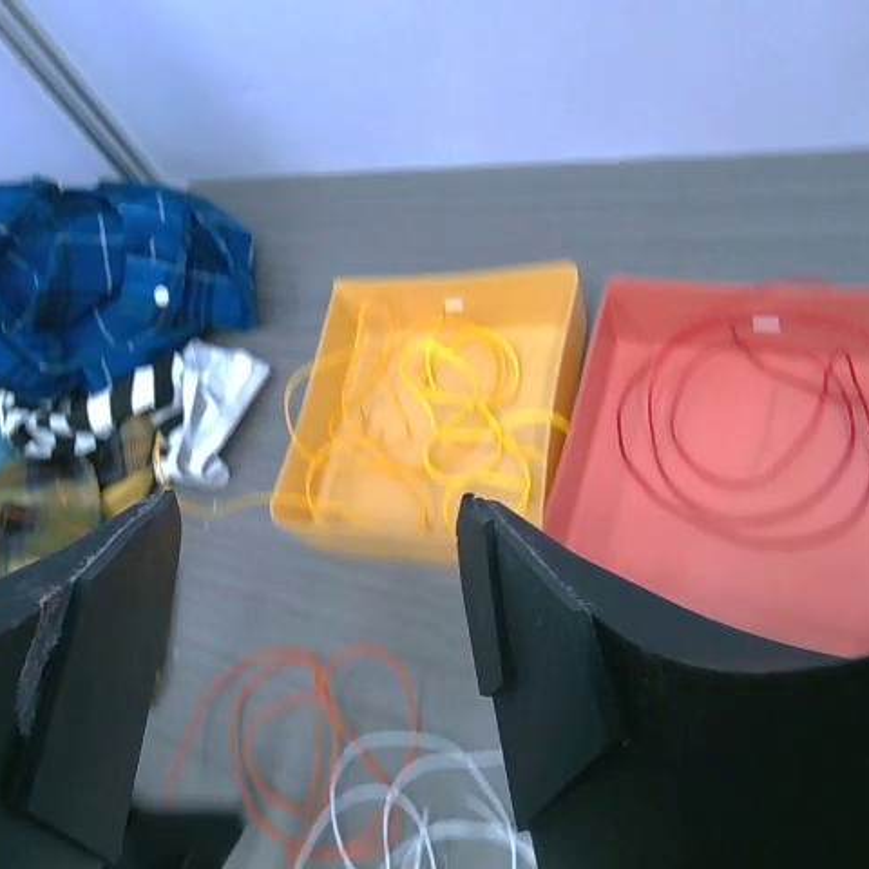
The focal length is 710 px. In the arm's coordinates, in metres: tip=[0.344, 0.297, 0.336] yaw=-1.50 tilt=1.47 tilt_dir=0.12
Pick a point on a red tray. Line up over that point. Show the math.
Red tray: pixel (786, 551)
Where the gripper would land: (572, 756)
Error right in the picture ≈ 0.134 m
Error up in the picture ≈ 0.097 m
Picture right, in the arm's axes = (cos(yaw), sin(yaw)) = (cos(-1.50), sin(-1.50)) = (0.071, -0.997)
Picture up, in the arm's axes = (-sin(yaw), cos(yaw)) = (0.997, 0.071)
Move = error right × picture right + error up × picture up = 0.134 × (0.071, -0.997) + 0.097 × (0.997, 0.071) = (0.106, -0.127) m
Goal = tip + move = (0.344, 0.297) + (0.106, -0.127) = (0.450, 0.170) m
Distance to move = √(0.106² + (-0.127)²) = 0.165 m
Lined up already (within 0.02 m)? 0.165 ≥ 0.02, so no
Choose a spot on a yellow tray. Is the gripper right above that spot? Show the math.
Yellow tray: pixel (339, 506)
Where the gripper would land: (572, 756)
Error right in the picture ≈ -0.136 m
Error up in the picture ≈ 0.179 m
Picture right, in the arm's axes = (cos(yaw), sin(yaw)) = (cos(-1.50), sin(-1.50)) = (0.071, -0.997)
Picture up, in the arm's axes = (-sin(yaw), cos(yaw)) = (0.997, 0.071)
Move = error right × picture right + error up × picture up = -0.136 × (0.071, -0.997) + 0.179 × (0.997, 0.071) = (0.169, 0.148) m
Goal = tip + move = (0.344, 0.297) + (0.169, 0.148) = (0.513, 0.445) m
Distance to move = √(0.169² + 0.148²) = 0.225 m
Lined up (within 0.02 m)? 0.225 ≥ 0.02, so no
